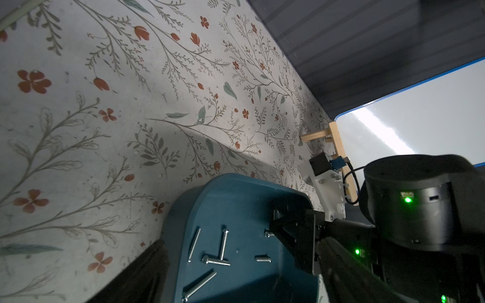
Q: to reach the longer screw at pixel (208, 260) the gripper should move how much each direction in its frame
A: left: 3.8cm, down: 10.1cm and forward: 5.6cm
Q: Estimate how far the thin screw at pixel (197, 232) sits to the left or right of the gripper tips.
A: left: 4.9cm
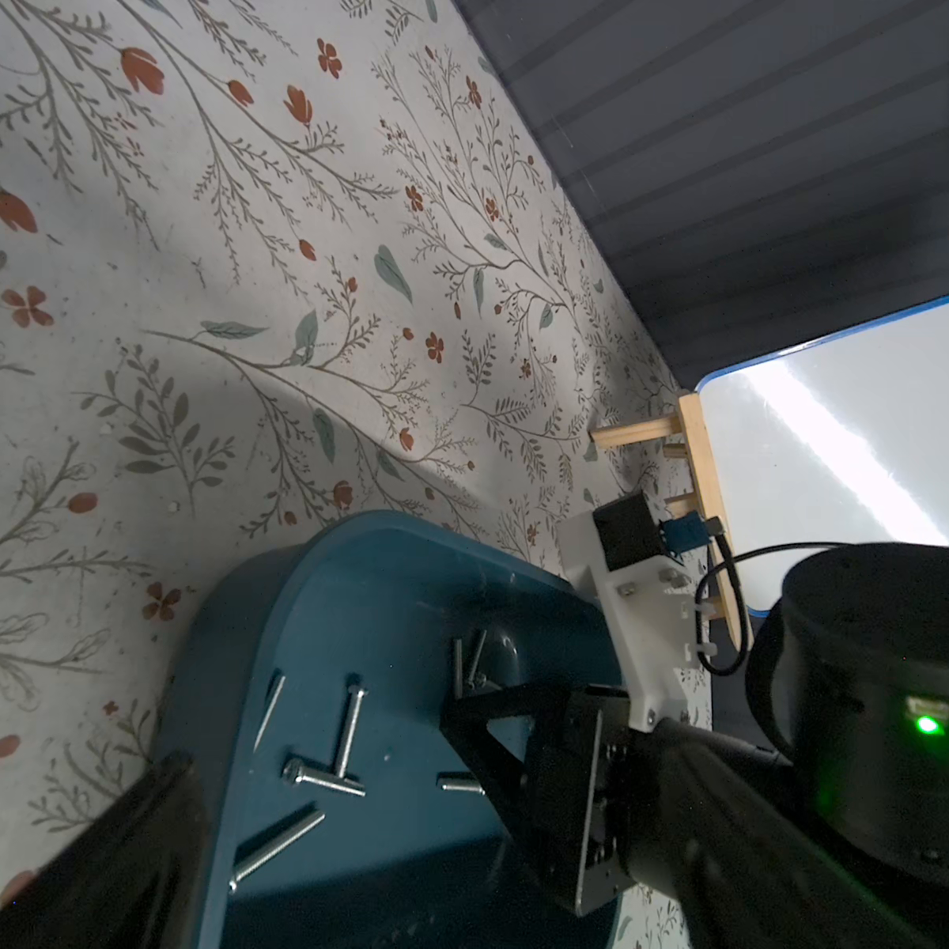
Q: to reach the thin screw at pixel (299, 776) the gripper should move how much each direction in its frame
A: left: 4.7cm, down: 9.4cm and forward: 6.6cm
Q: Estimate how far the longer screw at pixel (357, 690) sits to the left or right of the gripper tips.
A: left: 2.9cm
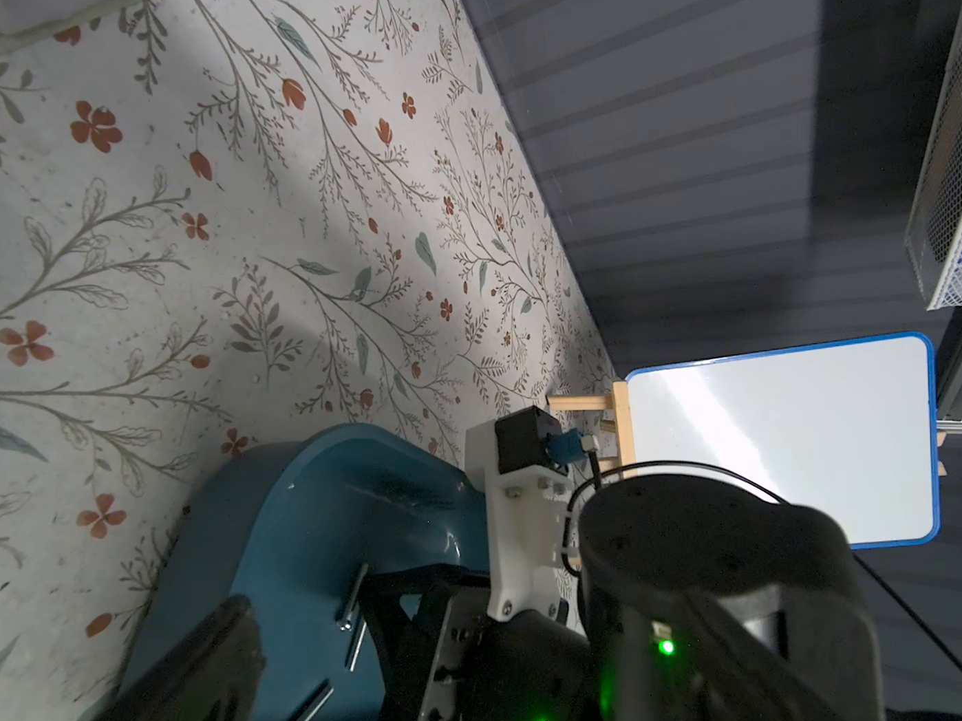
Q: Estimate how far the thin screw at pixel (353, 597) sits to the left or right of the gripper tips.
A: left: 5.8cm
